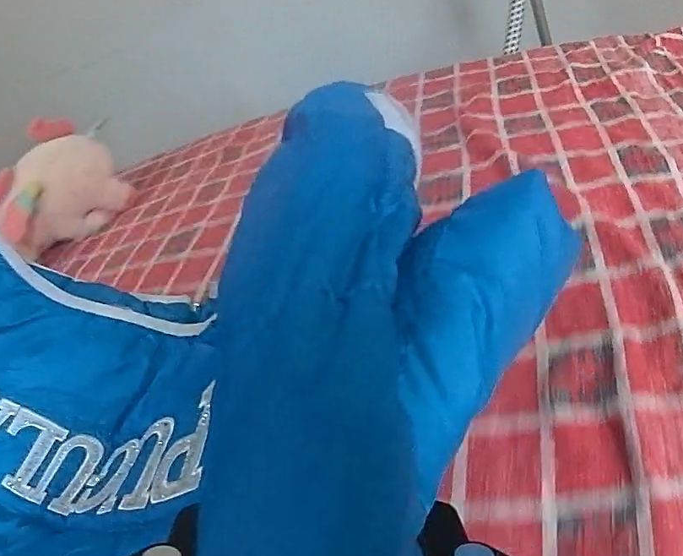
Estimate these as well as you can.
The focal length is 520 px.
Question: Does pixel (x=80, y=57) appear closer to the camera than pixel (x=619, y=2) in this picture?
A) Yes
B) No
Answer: B

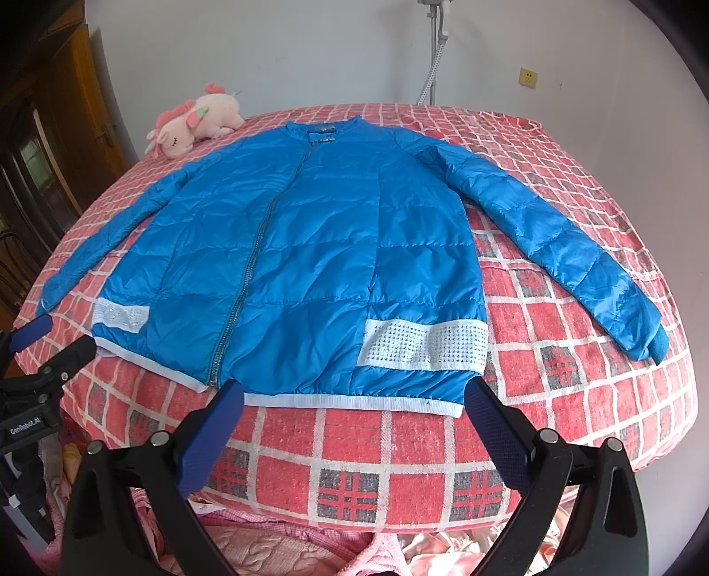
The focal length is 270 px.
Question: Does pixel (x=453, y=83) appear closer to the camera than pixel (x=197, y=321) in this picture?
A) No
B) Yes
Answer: A

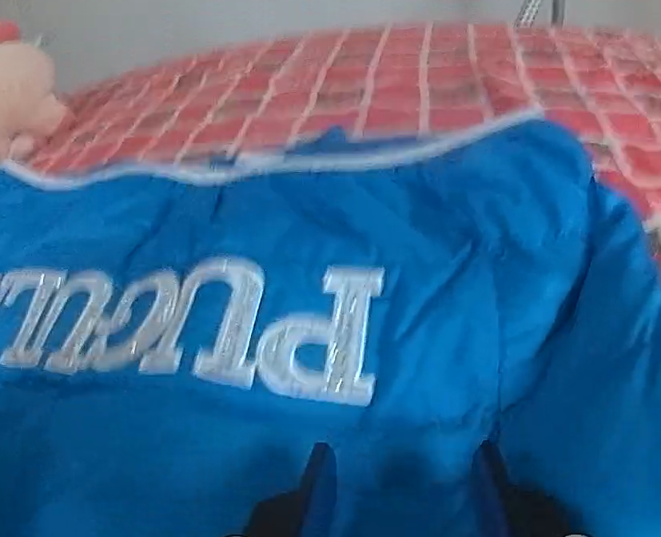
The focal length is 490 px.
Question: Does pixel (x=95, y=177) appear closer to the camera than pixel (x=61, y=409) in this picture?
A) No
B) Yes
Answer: A

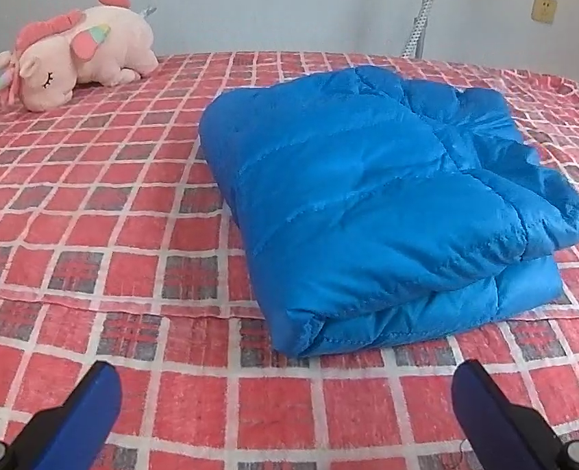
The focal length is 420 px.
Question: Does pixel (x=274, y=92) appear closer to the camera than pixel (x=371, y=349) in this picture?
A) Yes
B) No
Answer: B

